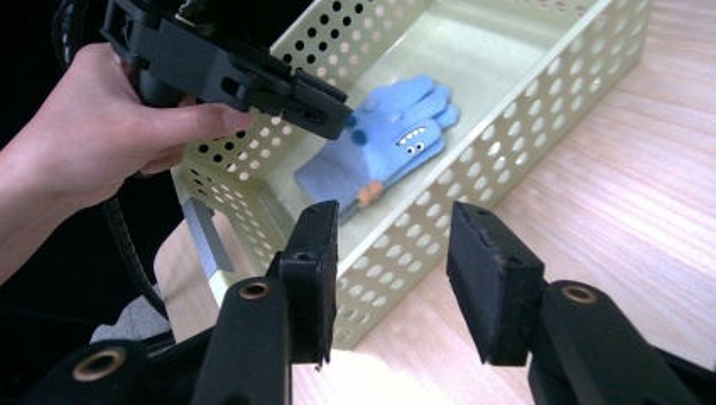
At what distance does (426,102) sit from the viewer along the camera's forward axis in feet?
0.914

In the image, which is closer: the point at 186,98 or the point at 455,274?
the point at 455,274

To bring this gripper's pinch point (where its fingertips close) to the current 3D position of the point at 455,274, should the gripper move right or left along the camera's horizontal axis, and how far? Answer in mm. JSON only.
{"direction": "right", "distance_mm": 18}

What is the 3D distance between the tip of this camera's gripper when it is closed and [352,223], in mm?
174

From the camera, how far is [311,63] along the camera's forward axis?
0.324 meters

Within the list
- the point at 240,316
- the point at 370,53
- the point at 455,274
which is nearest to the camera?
the point at 240,316

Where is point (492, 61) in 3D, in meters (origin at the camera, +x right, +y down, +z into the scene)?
(0.105, -0.110, 0.283)

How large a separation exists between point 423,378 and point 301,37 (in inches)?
10.63

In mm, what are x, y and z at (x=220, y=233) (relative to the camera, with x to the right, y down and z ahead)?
(-136, 30, 365)

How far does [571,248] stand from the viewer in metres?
0.202

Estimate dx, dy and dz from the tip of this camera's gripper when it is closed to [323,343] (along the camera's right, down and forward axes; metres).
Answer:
(-0.016, 0.021, -0.036)

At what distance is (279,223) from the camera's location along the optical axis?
325mm

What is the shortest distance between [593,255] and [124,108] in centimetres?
26.2

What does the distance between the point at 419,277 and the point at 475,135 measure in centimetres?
10.2

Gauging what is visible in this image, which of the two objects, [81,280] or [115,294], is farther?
[115,294]

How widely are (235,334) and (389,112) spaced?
0.822 feet

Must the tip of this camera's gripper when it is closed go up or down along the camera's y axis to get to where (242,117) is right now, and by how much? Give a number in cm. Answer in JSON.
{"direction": "up", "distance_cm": 5.8}

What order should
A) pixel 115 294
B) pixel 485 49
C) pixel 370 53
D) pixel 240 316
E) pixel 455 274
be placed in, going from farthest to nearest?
pixel 115 294, pixel 370 53, pixel 485 49, pixel 455 274, pixel 240 316

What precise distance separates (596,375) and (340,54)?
1.074 ft

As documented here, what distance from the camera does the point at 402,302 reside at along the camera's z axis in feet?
0.779

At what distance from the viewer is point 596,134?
221 mm

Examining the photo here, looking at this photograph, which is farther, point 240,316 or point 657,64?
point 657,64

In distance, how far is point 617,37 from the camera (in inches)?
7.62

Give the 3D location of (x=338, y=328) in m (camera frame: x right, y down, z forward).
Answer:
(-0.010, 0.071, 0.210)

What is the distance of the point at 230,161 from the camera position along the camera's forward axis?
33.2cm

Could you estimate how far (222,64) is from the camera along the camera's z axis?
182 mm

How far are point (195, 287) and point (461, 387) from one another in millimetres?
261
